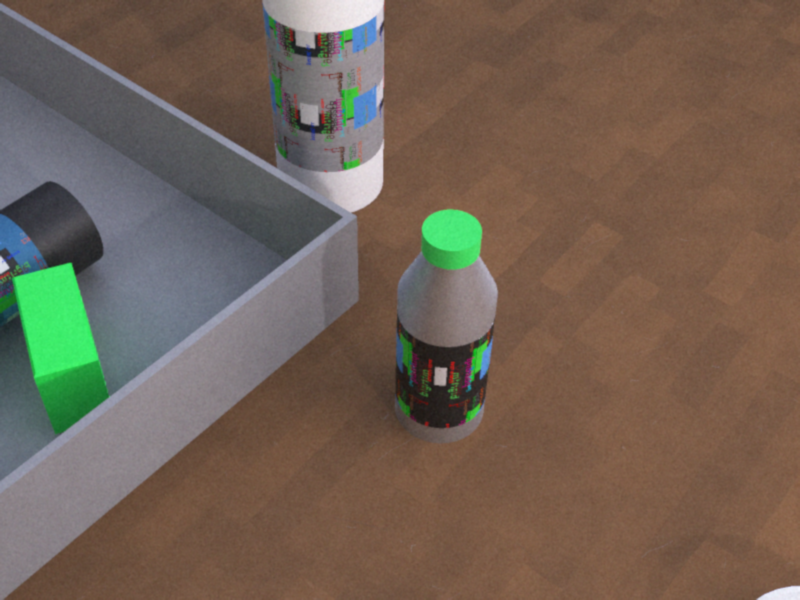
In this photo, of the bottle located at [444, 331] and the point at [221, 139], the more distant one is the point at [221, 139].
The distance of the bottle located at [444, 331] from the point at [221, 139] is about 9.1 inches.
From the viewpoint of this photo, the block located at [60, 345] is 23.5 inches away.
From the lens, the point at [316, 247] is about 24.7 inches away.
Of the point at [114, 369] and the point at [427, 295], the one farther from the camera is the point at [114, 369].
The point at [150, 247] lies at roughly 28.7 inches from the camera.
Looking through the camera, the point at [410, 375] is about 23.3 inches away.
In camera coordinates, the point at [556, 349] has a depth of 26.6 inches.
